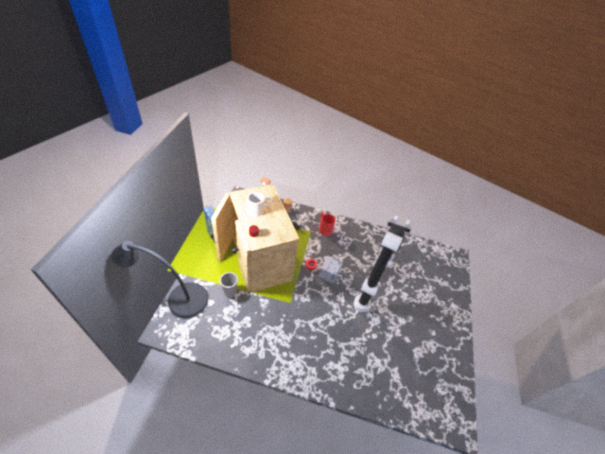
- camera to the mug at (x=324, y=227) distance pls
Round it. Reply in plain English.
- The estimated depth of the mug at (x=324, y=227) from the camera is 1.7 meters.
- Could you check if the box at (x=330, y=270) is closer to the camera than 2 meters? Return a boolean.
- True
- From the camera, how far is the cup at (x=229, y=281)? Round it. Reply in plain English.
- The range from the camera to the cup at (x=229, y=281) is 1.5 meters.
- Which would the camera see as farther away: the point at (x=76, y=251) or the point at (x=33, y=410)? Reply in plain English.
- Comparing how far the point at (x=76, y=251) and the point at (x=33, y=410) are from the camera, the farther is the point at (x=33, y=410).
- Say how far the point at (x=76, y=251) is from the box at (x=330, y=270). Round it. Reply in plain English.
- Between the point at (x=76, y=251) and the box at (x=330, y=270), the distance is 1.0 meters.
